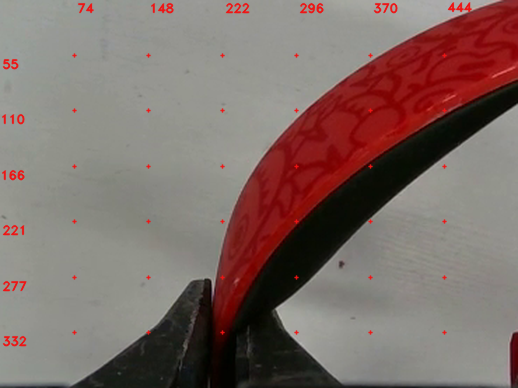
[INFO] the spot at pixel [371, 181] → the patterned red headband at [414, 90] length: 16 millimetres.
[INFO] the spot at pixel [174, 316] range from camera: 115 millimetres.
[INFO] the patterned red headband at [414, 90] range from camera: 93 millimetres.
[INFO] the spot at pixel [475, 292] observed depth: 367 millimetres.
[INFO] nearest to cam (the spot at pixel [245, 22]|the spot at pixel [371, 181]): The spot at pixel [371, 181].
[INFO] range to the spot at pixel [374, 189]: 97 millimetres.
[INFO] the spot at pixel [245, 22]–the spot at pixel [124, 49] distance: 82 millimetres.
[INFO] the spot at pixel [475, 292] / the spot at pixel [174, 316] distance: 303 millimetres.
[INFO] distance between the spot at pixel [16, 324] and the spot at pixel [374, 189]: 302 millimetres.
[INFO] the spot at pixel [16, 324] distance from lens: 332 millimetres.
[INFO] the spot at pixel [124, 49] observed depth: 360 millimetres.
